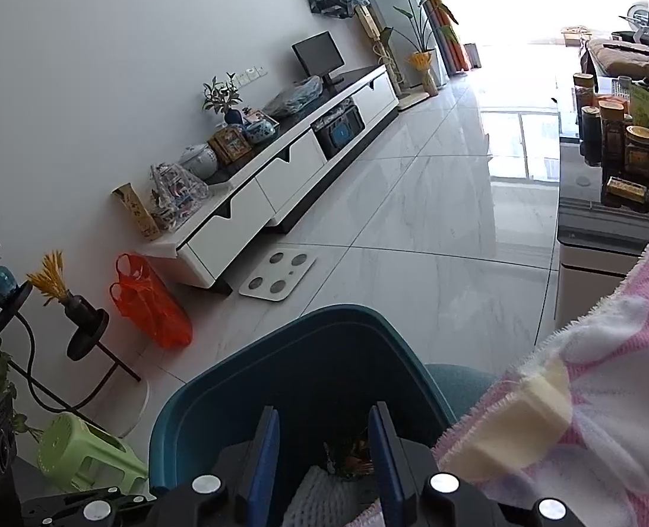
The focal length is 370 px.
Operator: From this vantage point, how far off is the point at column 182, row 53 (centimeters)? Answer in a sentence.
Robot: The camera is separated from the point at column 182, row 53 by 145.6 centimeters.
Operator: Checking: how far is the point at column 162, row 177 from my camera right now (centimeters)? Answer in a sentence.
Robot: The camera sees the point at column 162, row 177 at a depth of 136.7 centimeters.
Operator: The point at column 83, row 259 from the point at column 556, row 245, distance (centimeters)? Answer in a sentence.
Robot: The vector from the point at column 83, row 259 to the point at column 556, row 245 has a length of 169.1 centimeters.
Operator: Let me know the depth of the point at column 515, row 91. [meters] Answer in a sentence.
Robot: The distance between the lens and the point at column 515, row 91 is 2.077 meters.
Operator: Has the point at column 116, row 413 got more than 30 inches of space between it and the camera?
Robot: Yes
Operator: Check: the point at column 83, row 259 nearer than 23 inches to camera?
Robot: No
